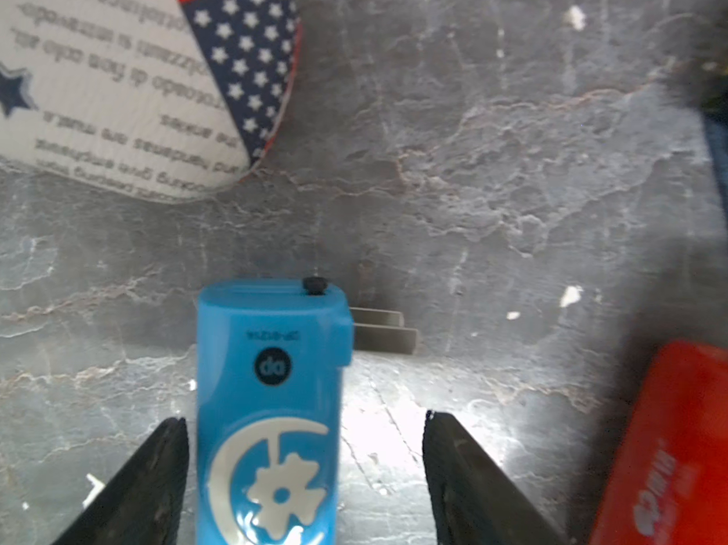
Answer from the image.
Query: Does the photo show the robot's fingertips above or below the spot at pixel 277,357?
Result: below
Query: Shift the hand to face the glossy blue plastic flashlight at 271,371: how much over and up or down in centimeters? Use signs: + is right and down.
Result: -0.7, -2.6
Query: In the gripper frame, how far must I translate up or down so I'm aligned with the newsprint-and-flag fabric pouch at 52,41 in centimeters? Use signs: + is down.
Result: -8.4
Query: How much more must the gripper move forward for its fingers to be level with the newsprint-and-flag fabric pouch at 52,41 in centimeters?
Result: 0.9
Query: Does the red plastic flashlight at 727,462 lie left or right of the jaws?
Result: right
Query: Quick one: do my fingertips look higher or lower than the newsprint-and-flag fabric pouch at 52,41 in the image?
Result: lower
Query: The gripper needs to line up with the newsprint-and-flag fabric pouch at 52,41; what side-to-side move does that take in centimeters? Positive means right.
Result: -4.3
